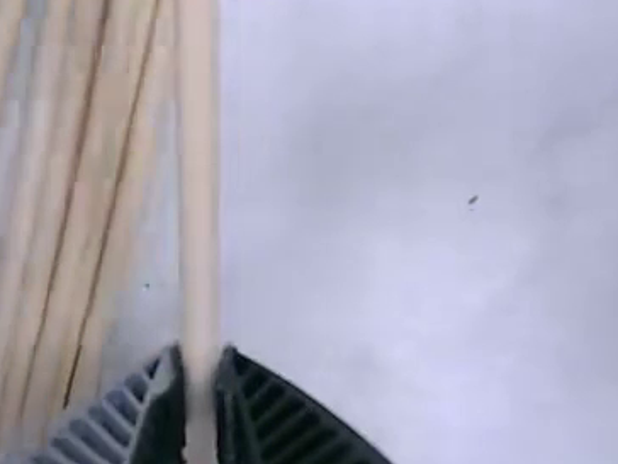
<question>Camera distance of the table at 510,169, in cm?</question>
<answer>16.8</answer>
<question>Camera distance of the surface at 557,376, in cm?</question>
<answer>17.8</answer>
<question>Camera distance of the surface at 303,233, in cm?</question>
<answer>17.4</answer>
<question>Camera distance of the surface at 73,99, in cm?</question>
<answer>16.7</answer>
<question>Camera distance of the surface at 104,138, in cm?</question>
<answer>16.9</answer>
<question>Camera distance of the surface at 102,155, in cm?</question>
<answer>17.0</answer>
